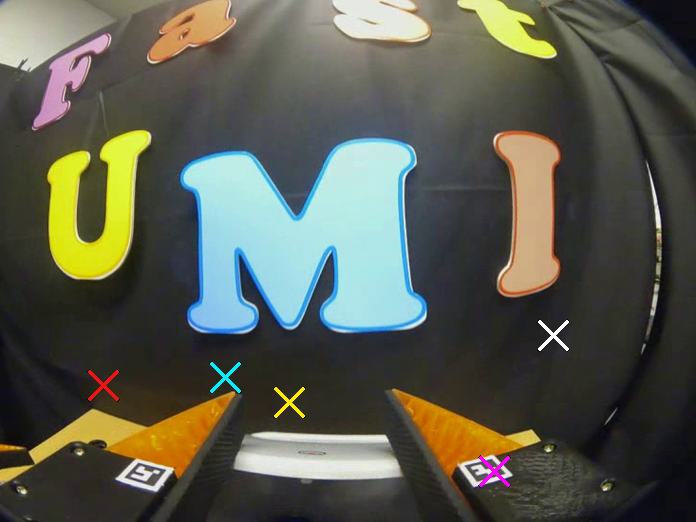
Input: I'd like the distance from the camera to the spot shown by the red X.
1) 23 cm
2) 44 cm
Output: 2) 44 cm
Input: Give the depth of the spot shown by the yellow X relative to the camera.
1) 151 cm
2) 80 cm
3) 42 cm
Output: 3) 42 cm
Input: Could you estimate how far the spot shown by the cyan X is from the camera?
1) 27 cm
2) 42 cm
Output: 2) 42 cm
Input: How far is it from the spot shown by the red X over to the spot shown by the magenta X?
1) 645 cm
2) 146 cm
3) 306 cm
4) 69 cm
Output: 4) 69 cm
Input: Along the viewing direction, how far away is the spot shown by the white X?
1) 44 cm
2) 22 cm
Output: 1) 44 cm
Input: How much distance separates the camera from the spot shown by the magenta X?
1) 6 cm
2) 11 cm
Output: 1) 6 cm
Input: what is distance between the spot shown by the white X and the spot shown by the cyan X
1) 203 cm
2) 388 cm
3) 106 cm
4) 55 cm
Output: 4) 55 cm
